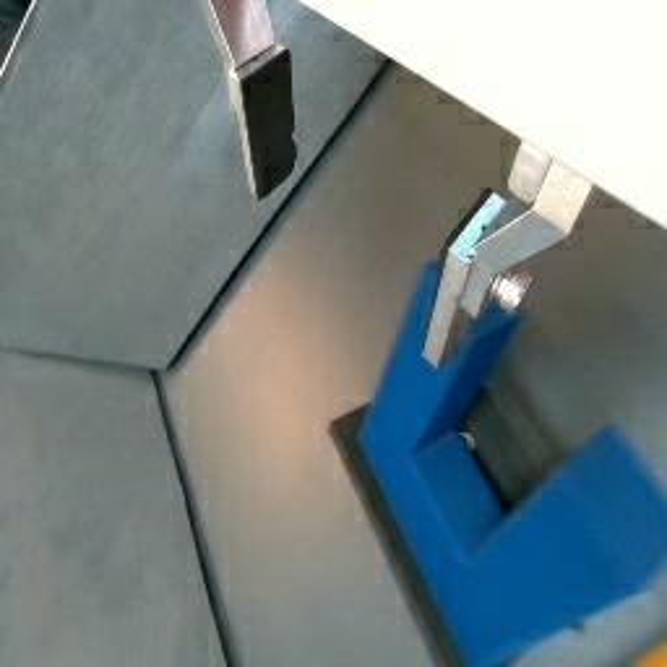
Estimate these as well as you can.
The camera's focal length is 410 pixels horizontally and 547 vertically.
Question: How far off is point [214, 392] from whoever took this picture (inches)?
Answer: About 13.3 in.

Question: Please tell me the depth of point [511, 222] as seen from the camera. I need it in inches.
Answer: That's 3.9 in.

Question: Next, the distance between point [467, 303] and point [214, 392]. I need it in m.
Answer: About 0.262 m, straight-line.

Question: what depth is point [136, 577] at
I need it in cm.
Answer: Close to 29.5 cm.

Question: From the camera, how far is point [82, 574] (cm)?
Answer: That's 29.1 cm.

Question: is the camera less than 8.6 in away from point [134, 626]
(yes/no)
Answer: No.

